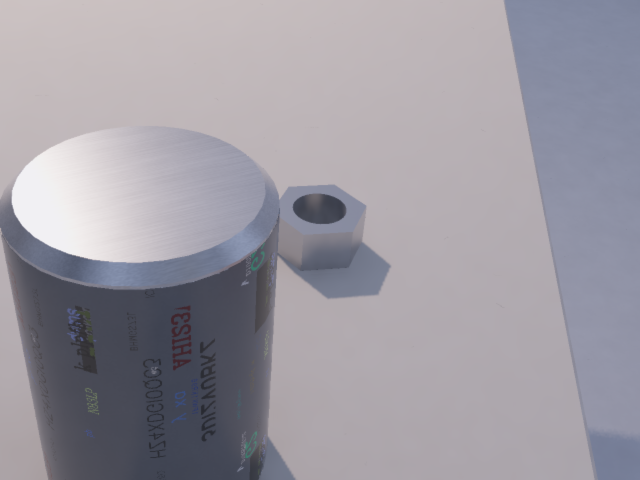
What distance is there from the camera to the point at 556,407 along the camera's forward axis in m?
0.319

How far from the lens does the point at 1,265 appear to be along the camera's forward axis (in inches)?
14.26

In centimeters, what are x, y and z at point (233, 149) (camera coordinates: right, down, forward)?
(-2.5, -2.6, 24.1)

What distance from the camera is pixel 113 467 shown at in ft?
0.771

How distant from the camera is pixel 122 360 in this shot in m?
0.209

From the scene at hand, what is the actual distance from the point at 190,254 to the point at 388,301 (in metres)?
0.174

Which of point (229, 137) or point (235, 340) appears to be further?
point (229, 137)

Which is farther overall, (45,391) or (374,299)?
(374,299)

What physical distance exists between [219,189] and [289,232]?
0.147 m

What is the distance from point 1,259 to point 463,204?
0.224m

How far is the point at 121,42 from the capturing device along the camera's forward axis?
556 mm

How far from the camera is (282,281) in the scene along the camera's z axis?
36.7cm

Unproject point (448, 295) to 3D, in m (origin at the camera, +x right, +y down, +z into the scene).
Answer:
(0.057, 0.025, 0.368)

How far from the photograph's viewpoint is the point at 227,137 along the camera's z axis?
0.465 meters

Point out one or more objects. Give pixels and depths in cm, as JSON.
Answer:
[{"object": "can", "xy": [145, 303], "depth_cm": 19.9}]

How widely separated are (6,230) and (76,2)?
44.5cm

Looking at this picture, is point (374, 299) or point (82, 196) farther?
point (374, 299)

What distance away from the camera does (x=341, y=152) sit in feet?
1.513
